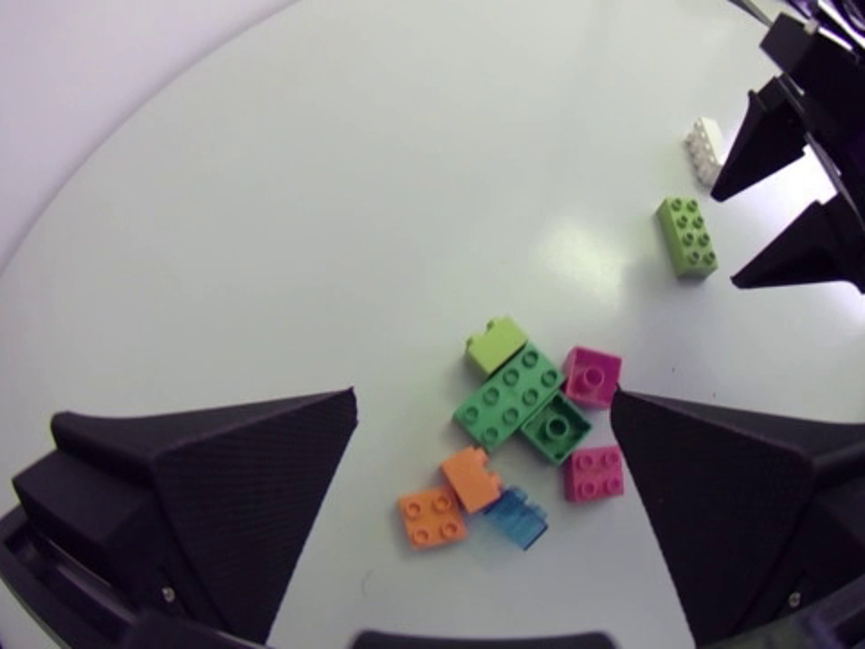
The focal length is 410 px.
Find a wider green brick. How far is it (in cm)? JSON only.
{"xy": [521, 386], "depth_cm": 23.2}
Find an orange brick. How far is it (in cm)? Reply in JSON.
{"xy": [433, 521], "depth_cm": 19.8}
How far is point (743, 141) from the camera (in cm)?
21.1
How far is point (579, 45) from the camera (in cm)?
40.6
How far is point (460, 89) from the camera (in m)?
0.355
